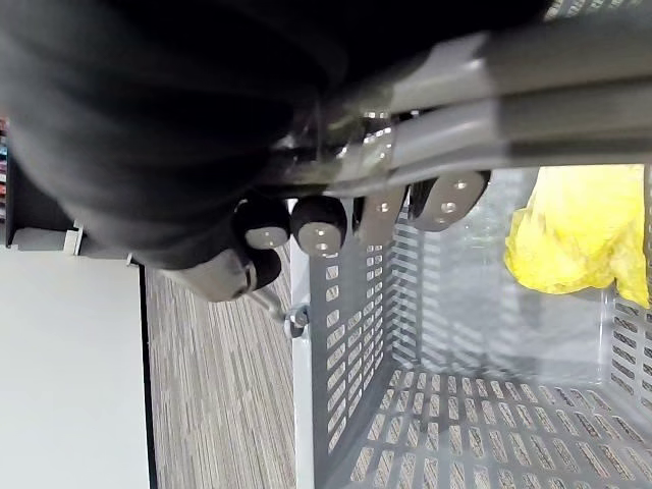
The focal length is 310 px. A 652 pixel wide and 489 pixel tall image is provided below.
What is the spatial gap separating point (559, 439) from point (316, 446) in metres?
0.182

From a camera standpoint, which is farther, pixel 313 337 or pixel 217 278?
pixel 313 337

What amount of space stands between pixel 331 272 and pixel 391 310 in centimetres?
15.0

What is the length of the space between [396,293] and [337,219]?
26.6cm

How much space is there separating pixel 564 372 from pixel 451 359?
9.5 centimetres

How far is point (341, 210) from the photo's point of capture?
9.1 cm

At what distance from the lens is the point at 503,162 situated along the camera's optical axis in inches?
2.46

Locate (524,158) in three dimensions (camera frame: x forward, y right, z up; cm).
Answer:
(6.0, 4.0, 1.9)

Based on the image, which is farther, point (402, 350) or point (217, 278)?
point (402, 350)

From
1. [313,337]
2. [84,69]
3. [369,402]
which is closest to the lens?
[84,69]

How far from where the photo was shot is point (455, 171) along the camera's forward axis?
68 millimetres

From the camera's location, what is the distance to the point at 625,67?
4.3 centimetres

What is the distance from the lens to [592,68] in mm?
45

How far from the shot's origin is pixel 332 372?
0.682 ft

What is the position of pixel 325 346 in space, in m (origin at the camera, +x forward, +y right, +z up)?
(0.199, 0.005, -0.058)

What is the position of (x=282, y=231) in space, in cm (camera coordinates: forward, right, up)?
(9.0, -1.0, 0.7)

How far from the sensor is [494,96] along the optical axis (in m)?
0.054

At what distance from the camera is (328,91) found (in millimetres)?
62

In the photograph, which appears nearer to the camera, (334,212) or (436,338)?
(334,212)

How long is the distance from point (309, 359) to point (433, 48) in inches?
6.50

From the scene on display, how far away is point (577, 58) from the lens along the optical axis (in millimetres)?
45

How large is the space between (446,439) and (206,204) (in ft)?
0.864

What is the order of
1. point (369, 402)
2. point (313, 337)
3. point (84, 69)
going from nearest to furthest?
point (84, 69)
point (313, 337)
point (369, 402)
